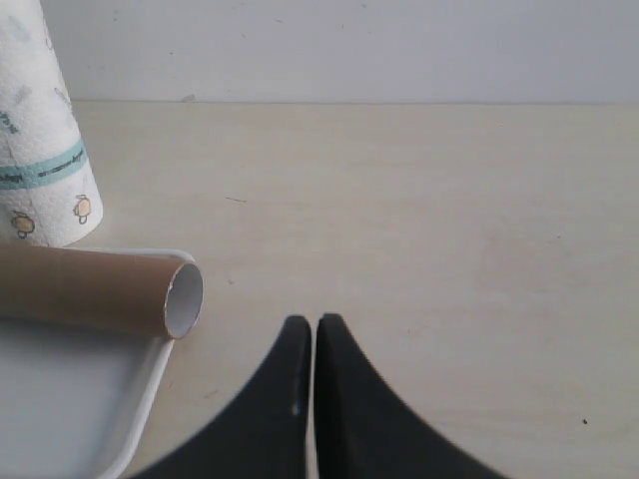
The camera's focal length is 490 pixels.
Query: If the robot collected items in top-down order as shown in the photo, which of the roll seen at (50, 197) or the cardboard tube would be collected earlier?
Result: the roll
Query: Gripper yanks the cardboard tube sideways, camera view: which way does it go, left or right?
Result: right
